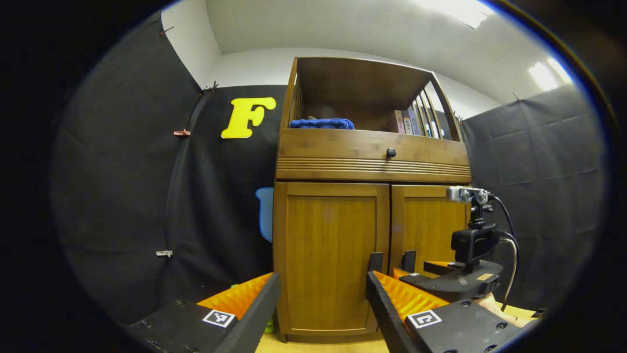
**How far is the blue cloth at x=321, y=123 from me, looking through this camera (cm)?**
Somewhere near 53.6 cm.

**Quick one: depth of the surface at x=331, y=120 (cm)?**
Depth: 54.1 cm.

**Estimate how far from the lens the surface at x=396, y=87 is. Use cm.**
Around 76.2 cm.

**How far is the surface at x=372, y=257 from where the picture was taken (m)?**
The surface at x=372, y=257 sits about 0.377 m away.

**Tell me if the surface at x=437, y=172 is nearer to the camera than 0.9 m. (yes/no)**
yes

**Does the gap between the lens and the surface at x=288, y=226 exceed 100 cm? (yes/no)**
no

